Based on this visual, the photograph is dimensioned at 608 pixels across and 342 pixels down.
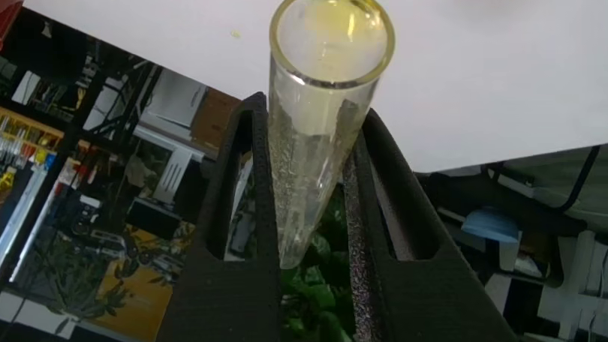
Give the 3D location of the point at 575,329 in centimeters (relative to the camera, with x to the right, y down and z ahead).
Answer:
(144.6, 84.2, 279.4)

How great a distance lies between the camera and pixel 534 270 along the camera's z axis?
2.277m

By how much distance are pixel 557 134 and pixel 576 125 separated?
0.066ft

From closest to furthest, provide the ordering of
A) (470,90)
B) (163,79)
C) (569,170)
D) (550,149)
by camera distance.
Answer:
(470,90), (550,149), (569,170), (163,79)

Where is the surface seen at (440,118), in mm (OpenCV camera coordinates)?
(95, -37, 346)

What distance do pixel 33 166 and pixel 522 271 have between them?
90.28 inches

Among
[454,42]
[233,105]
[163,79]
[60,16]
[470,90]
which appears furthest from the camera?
[163,79]

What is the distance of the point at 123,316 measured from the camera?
3353 millimetres

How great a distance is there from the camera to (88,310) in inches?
128.01

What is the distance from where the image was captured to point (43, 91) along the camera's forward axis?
200.6 cm

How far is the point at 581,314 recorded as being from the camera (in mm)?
2802

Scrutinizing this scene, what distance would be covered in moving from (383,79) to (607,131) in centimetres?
12.8

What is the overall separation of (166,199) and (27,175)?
79.8cm

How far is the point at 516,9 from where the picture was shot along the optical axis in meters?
0.205

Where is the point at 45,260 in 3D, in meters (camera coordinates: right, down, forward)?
(-1.715, 0.594, 3.125)

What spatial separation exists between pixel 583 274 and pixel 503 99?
2.992 meters

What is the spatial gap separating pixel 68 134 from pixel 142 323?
229.2 cm

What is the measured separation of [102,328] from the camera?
131.85 inches

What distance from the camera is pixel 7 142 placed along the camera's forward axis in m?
2.088

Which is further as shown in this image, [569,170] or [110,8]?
[569,170]

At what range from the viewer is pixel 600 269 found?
2821mm

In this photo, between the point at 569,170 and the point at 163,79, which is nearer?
the point at 569,170

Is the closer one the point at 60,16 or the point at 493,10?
the point at 493,10
